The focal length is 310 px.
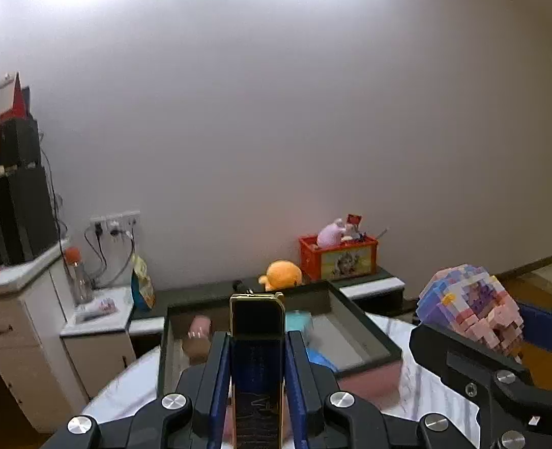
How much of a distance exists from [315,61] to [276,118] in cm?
36.7

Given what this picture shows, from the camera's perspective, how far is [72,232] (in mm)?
1261

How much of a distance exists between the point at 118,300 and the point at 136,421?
1.37 m

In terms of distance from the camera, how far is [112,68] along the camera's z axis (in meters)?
1.16

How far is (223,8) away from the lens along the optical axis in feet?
4.03

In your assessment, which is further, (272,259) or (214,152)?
(272,259)

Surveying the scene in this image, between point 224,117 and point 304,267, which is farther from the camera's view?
point 304,267

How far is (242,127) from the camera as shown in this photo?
1.37 meters

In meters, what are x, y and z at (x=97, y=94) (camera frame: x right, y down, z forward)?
(-0.785, -0.613, 1.172)

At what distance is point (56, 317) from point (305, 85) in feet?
4.90

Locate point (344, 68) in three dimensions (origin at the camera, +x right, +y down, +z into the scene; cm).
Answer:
(35.1, -79.2, 142.9)

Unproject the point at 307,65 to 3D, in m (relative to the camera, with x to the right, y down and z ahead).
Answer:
(0.159, -0.774, 1.383)

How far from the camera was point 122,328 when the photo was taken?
1.02 metres

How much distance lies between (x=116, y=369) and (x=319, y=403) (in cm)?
128.4

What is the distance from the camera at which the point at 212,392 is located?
3.17 inches

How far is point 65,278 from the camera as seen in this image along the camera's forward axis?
3.718ft

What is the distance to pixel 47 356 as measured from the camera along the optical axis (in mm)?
834

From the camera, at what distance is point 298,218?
1525 mm

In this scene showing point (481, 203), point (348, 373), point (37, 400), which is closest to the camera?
point (348, 373)

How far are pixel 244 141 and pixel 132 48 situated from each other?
702mm

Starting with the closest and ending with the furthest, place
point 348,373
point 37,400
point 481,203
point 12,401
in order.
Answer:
1. point 348,373
2. point 37,400
3. point 12,401
4. point 481,203

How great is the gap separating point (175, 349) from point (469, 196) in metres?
2.00
